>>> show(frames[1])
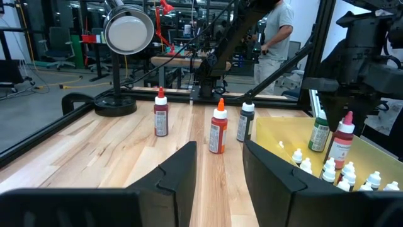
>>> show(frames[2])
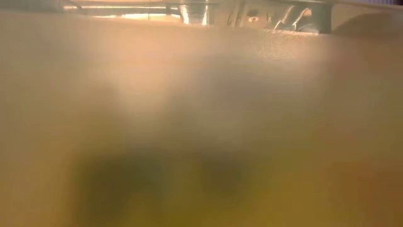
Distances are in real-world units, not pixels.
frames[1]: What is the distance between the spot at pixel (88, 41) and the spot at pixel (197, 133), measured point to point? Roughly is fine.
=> approx. 3518 mm
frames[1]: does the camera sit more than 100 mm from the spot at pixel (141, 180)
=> no
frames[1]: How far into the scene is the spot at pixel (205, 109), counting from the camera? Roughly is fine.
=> approx. 710 mm
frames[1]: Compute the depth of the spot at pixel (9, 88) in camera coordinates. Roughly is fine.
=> approx. 3005 mm
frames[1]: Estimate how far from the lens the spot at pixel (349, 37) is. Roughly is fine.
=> approx. 362 mm
